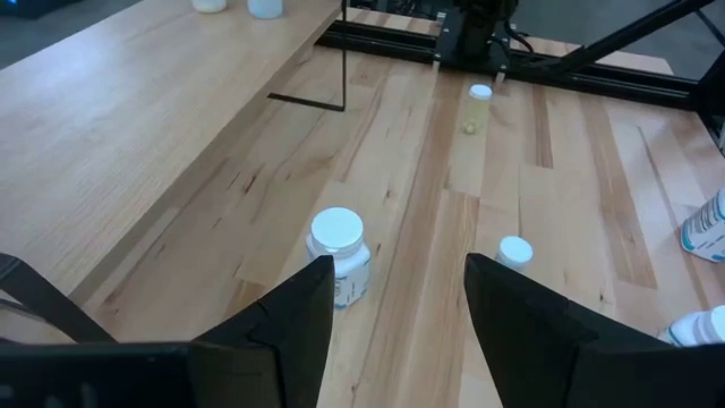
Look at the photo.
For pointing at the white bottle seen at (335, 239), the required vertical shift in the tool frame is down.
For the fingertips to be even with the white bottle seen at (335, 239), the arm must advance 0.148 m.
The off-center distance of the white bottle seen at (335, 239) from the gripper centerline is 0.033 m to the left.
